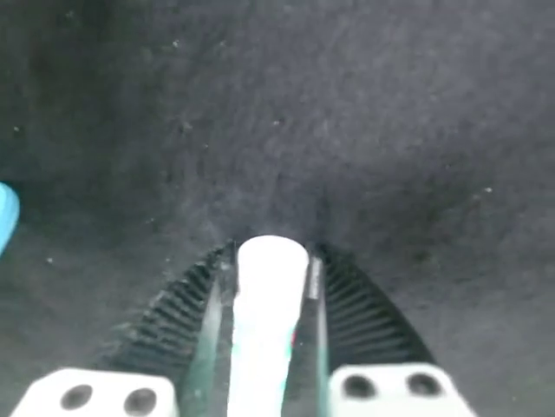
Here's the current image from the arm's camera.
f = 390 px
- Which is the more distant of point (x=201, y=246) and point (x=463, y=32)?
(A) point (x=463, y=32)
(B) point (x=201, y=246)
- (B)
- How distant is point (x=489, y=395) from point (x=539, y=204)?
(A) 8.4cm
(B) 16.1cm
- (A)
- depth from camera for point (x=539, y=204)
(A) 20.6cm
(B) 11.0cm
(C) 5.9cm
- (B)
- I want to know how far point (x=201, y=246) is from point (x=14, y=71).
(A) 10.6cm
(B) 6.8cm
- (B)
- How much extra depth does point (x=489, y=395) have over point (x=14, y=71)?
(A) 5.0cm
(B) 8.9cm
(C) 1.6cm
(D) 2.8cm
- (A)
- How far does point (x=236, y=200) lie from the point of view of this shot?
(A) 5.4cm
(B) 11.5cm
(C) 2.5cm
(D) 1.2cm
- (B)
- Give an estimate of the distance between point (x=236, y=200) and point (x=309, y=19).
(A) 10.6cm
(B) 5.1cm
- (B)
